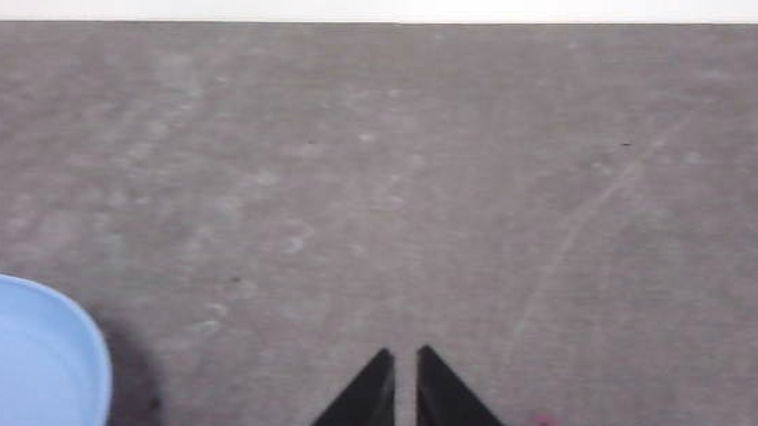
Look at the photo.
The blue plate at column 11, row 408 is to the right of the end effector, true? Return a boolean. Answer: False
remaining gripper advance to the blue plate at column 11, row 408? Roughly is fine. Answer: Roughly 11 cm ahead of the tips.
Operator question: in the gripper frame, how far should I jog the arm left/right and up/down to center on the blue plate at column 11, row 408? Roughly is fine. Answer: Shift 16 cm left and 9 cm down.
